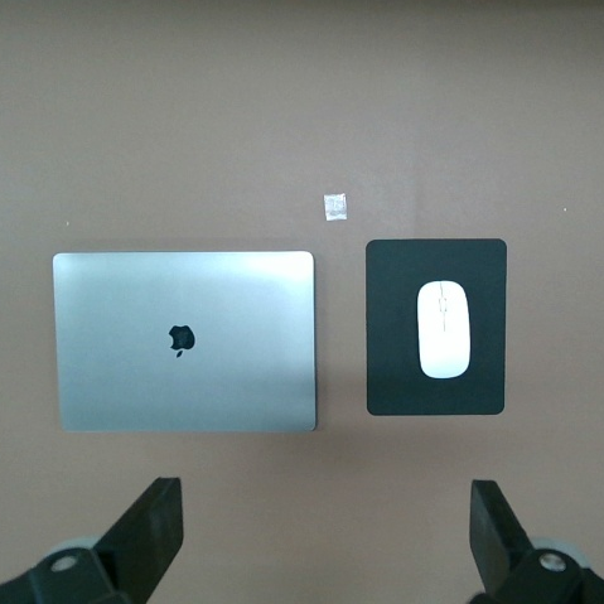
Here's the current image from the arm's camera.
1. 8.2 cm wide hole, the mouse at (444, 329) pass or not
yep
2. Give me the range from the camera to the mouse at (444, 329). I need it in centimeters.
Looks like 57.0 cm.
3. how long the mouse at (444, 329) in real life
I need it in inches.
It's 4.4 in long.
